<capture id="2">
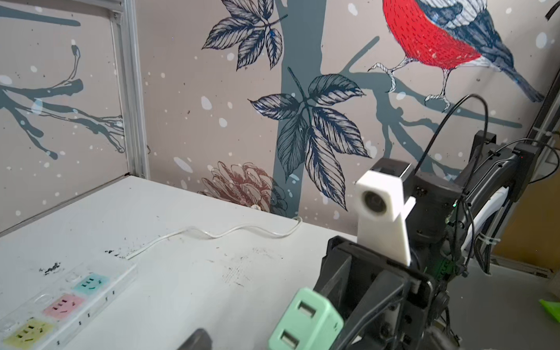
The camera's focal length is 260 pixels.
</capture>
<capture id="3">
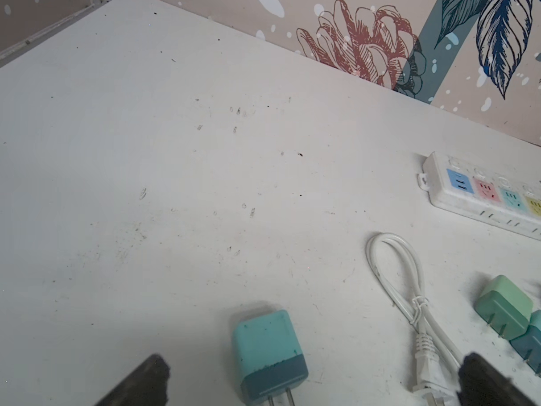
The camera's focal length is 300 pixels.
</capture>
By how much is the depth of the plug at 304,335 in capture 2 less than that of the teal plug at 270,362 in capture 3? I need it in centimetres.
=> 5.3 centimetres.
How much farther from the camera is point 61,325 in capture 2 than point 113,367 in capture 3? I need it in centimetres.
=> 17.4 centimetres.
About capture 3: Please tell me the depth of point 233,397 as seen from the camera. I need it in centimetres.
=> Roughly 20.8 centimetres.
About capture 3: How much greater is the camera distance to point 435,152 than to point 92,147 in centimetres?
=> Roughly 8.2 centimetres.
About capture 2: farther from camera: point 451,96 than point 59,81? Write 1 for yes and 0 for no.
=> 0
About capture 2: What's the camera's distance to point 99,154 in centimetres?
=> Roughly 77.0 centimetres.
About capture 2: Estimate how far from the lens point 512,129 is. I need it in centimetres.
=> Roughly 54.0 centimetres.
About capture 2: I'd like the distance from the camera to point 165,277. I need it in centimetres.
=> Roughly 50.6 centimetres.
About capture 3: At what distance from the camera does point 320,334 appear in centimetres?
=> Roughly 24.4 centimetres.
